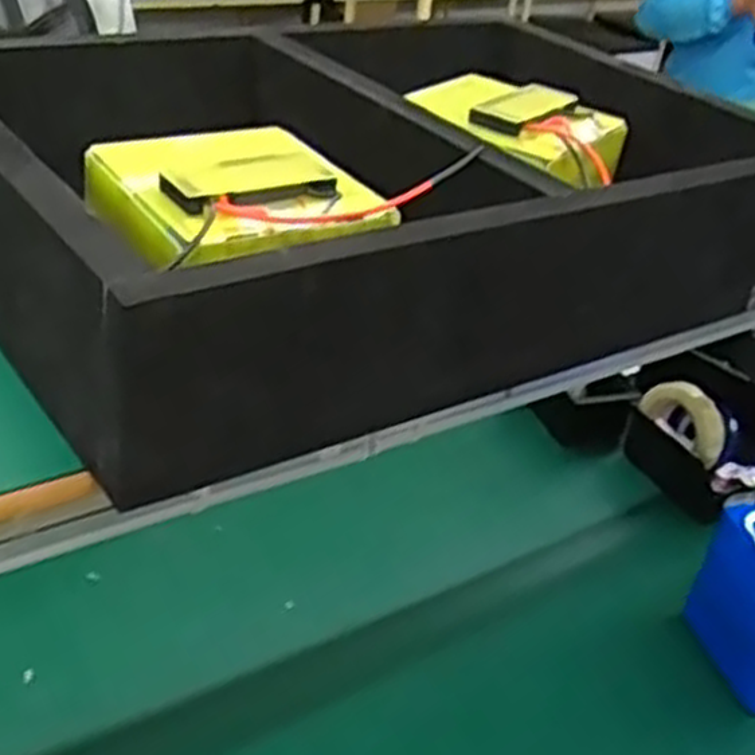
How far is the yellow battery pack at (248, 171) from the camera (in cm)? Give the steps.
Opposite edges: (89, 210), (363, 183)
Actual size ≈ 16.4 cm
Size in pixels = √((363 - 89)² + (210 - 183)²) = 275 px
Focal length ≈ 1020 px
Distance = focal length · actual size / size in pixels = 1020 · 16.4 / 275 = 60.8 cm
